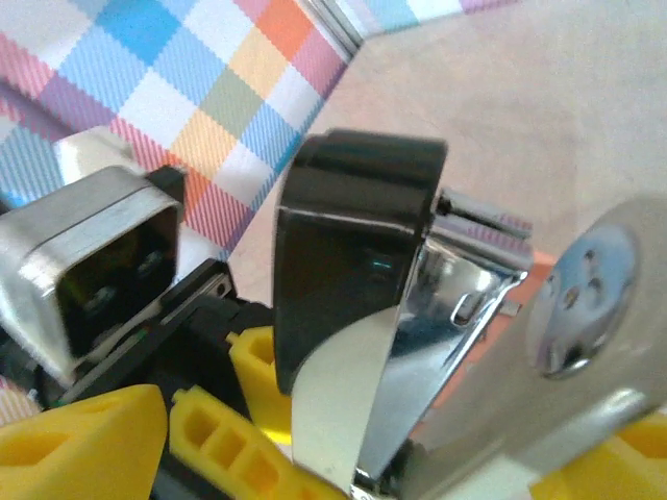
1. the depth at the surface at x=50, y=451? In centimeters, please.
Approx. 7.0 cm.
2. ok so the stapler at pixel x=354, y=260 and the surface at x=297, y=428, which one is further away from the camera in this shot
The surface at x=297, y=428.
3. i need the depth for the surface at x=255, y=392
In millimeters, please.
Approx. 143 mm.
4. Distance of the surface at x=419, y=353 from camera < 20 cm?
Yes.
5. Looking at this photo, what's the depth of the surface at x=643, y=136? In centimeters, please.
Approx. 33.4 cm.
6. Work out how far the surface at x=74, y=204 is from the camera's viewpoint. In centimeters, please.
Approx. 10.4 cm.
